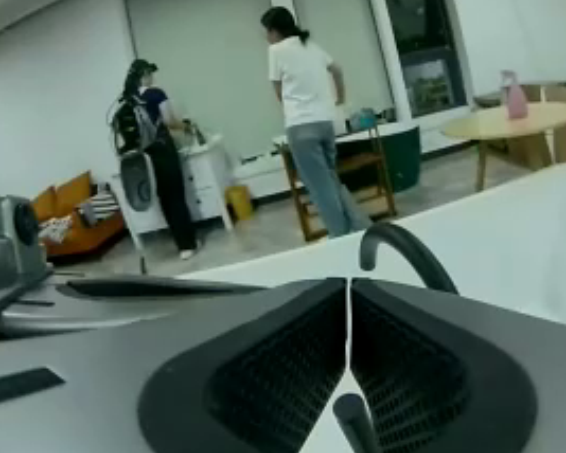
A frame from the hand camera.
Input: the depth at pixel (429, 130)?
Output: Approx. 2.88 m
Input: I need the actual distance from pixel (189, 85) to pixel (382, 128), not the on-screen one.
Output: Approx. 1.92 m
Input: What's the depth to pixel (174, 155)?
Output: Approx. 2.49 m
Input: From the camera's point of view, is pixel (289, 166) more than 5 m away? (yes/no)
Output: No
